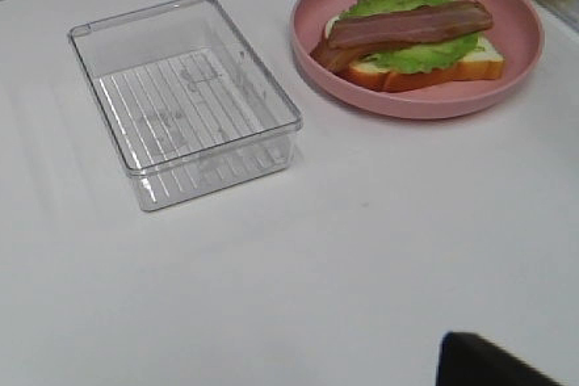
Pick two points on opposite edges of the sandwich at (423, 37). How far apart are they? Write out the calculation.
Physical span ≈ 14.5 cm
Edges: (311, 52), (487, 29)
Span in the image = √((487 - 311)² + (52 - 29)²) = 177 px
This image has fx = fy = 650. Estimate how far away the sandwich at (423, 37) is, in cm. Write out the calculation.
Depth = focal length × physical span / span in the image = 650 × 14.5 / 177 = 53.2 cm
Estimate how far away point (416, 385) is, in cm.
37.6
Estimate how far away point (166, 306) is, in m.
0.420
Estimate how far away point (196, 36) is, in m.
0.595
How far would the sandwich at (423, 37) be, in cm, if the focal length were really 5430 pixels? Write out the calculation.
Depth = focal length × physical span / span in the image = 5430 × 14.5 / 177 = 444.8 cm
